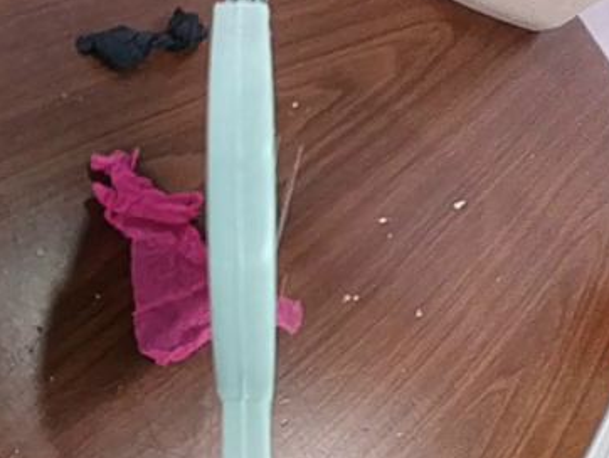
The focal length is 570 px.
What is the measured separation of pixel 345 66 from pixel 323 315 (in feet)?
0.470

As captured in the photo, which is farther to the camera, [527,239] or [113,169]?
[527,239]

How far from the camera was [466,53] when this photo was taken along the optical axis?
14.98 inches

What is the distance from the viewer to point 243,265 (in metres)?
0.082

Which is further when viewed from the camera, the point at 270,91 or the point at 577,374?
the point at 577,374

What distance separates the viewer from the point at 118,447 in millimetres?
185

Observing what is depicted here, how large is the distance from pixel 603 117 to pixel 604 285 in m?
0.180

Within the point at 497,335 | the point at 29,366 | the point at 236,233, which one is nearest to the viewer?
the point at 236,233

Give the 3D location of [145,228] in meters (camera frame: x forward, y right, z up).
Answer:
(0.203, -0.058, 0.000)

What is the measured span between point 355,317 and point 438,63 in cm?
19.2

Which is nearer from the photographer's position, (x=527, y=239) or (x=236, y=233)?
(x=236, y=233)

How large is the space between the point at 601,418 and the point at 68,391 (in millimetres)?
330

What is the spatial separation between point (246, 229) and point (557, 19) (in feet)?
1.478

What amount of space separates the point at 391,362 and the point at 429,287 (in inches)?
1.93

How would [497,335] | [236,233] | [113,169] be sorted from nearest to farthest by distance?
[236,233]
[113,169]
[497,335]

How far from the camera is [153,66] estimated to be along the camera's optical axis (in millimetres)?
245

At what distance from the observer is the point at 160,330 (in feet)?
0.644

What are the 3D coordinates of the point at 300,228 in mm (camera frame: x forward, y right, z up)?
(257, -2, 0)

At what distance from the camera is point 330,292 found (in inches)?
10.00

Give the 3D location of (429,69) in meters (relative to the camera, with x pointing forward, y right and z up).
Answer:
(0.350, 0.082, 0.101)

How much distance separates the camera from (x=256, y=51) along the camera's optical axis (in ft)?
0.296

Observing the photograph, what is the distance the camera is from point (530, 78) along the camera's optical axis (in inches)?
16.53

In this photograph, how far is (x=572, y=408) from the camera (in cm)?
32.0
